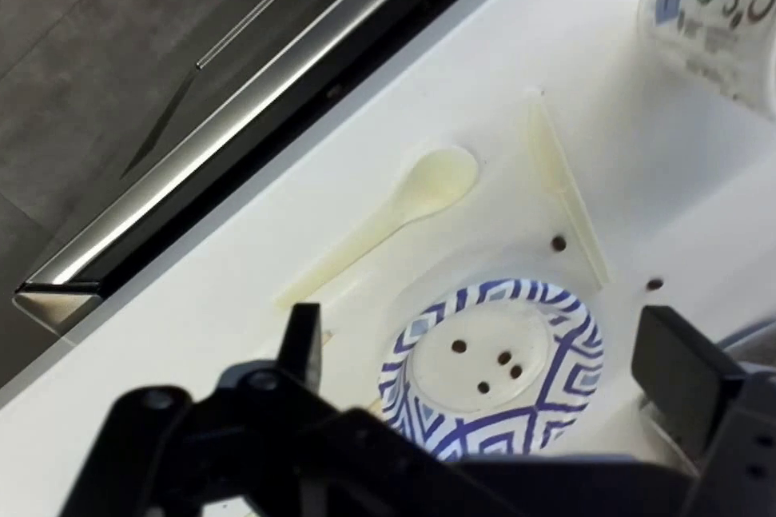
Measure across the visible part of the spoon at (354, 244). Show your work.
Physical span ≈ 14.9 cm
Edge pixels: (278, 304), (471, 154)
Span in the image = √((471 - 278)² + (304 - 154)²) = 244 px
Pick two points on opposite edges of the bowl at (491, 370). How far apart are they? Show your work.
Physical span ≈ 14.8 cm
Edge pixels: (379, 377), (602, 360)
Span in the image = √((602 - 379)² + (377 - 360)²) = 224 px
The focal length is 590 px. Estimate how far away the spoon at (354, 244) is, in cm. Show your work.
Distance from the camera = focal length · physical span / span in the image = 590 · 14.9 / 244 = 36.0 cm
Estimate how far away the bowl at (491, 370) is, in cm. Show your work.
Distance from the camera = focal length · physical span / span in the image = 590 · 14.8 / 224 = 39.0 cm
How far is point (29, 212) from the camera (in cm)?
120.2
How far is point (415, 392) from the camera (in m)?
0.41
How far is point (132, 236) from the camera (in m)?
0.40
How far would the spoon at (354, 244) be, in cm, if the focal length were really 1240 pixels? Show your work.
Distance from the camera = focal length · physical span / span in the image = 1240 · 14.9 / 244 = 75.7 cm
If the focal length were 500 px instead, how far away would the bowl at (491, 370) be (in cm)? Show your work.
Distance from the camera = focal length · physical span / span in the image = 500 · 14.8 / 224 = 33.0 cm
